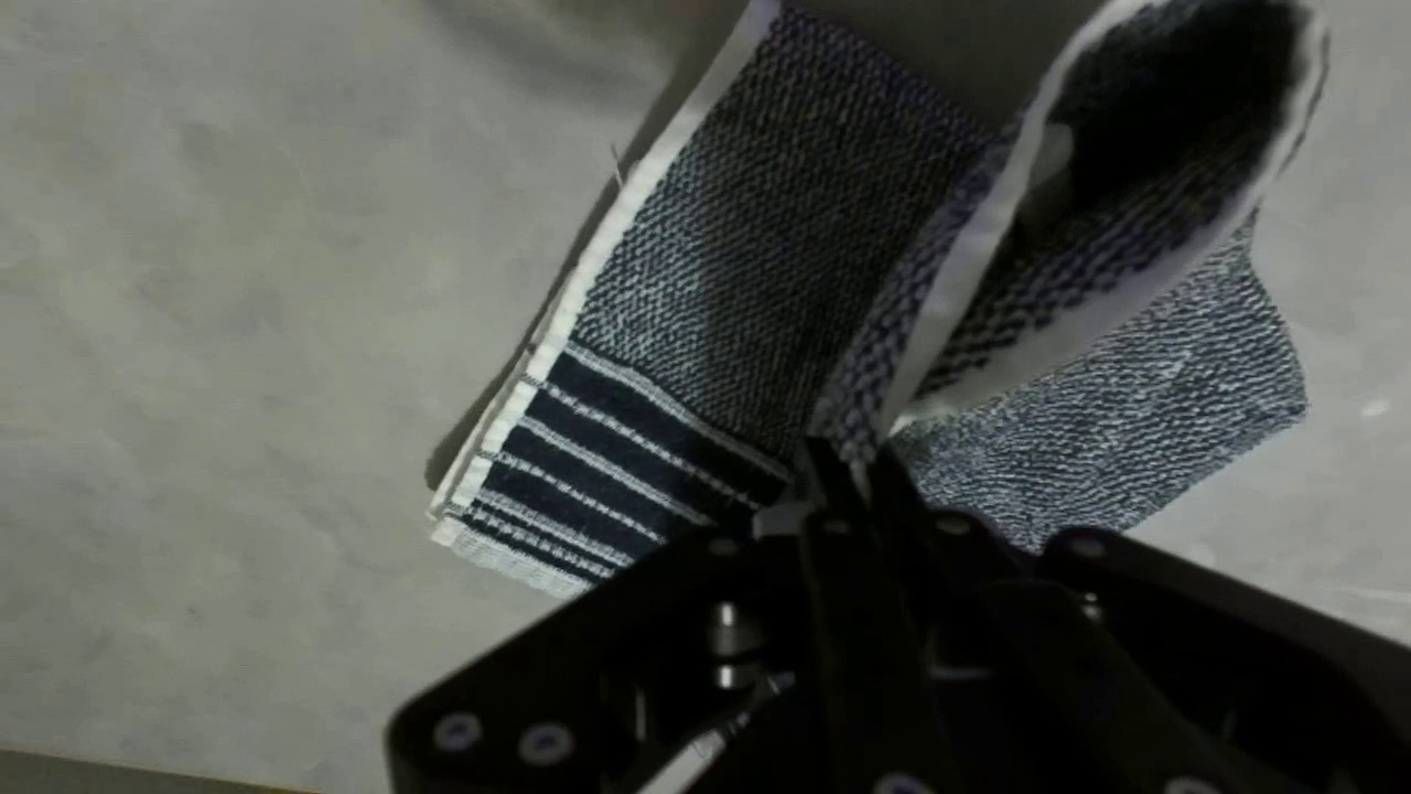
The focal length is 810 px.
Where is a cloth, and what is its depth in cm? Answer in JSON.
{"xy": [1021, 351], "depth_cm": 15.8}
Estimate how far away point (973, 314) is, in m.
0.161
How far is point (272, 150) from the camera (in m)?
0.270
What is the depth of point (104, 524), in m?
0.383
